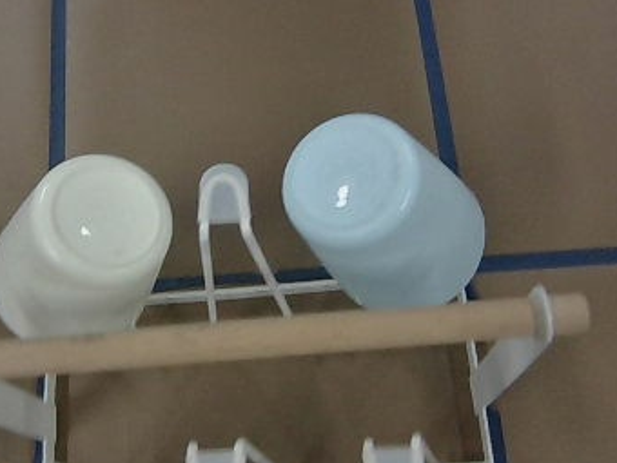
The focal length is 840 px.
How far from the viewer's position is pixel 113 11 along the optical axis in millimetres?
543

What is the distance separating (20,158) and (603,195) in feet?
1.139

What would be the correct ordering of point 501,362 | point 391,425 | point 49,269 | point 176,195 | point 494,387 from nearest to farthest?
point 49,269, point 501,362, point 494,387, point 391,425, point 176,195

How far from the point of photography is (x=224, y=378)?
46.3cm

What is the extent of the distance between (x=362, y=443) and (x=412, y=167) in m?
0.173

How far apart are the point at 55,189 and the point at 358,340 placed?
0.139 metres

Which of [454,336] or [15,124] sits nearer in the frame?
[454,336]

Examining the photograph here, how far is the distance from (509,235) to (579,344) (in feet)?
0.228

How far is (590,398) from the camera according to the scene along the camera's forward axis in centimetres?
45.5

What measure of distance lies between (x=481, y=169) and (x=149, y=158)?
0.650 feet

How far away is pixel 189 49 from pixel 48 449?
0.255 m

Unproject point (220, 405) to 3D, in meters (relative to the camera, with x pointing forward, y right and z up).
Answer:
(0.458, -0.048, -0.094)

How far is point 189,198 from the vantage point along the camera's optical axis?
49.9cm

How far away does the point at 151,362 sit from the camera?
0.954 feet

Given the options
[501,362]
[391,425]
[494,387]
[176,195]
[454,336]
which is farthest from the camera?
[176,195]

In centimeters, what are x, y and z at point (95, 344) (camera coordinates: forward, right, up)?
(29.1, -7.4, -3.9)

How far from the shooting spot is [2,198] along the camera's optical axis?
19.82 inches

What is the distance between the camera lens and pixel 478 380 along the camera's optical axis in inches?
17.54

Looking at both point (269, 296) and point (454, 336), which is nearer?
point (454, 336)

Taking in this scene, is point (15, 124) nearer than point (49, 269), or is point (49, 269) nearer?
point (49, 269)

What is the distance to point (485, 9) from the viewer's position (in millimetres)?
534

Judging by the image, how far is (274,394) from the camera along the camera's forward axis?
1.507 ft

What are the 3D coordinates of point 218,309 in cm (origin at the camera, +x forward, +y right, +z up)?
(47.6, -5.1, -4.4)
